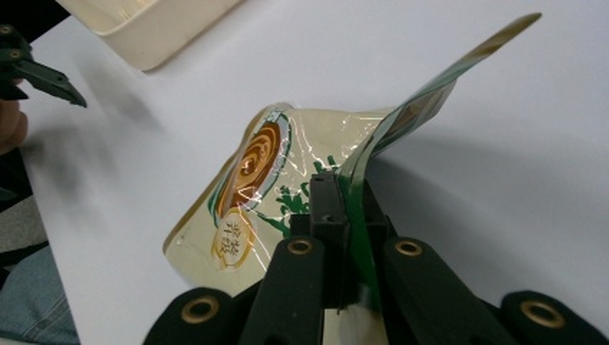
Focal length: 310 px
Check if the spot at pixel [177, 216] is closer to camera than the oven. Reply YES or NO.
oven not visible
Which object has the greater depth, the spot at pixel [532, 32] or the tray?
tray
